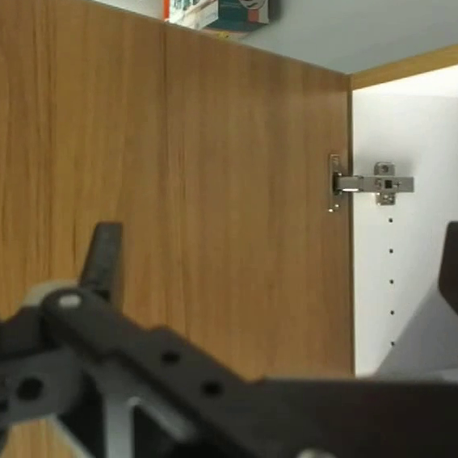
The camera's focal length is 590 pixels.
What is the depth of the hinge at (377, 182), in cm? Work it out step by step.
True size ≈ 7.6 cm
Opposite edges: (330, 182), (413, 182)
Apparent size = 413 - 330 = 83 px
Depth = focal length × true size / apparent size = 590 × 7.6 / 83 = 54.0 cm
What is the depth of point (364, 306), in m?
0.557
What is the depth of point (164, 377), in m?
0.087
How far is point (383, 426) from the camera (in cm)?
8.6
